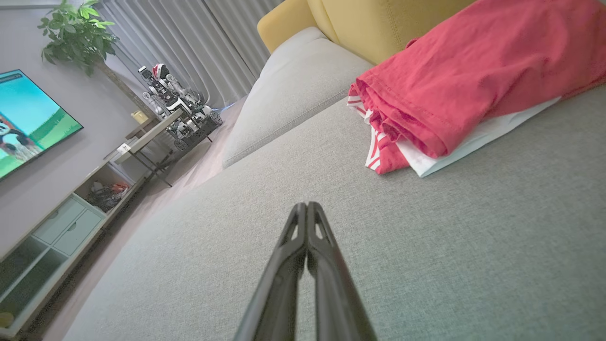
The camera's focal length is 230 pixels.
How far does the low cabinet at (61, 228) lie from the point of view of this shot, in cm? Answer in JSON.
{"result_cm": 172.6}
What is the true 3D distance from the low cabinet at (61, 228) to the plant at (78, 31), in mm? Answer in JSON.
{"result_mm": 2220}
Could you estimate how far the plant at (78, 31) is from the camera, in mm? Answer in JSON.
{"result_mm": 2467}
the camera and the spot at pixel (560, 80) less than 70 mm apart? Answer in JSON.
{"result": false}
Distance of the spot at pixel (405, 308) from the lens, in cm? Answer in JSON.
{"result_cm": 15.3}
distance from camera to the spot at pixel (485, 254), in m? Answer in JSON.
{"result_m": 0.148}
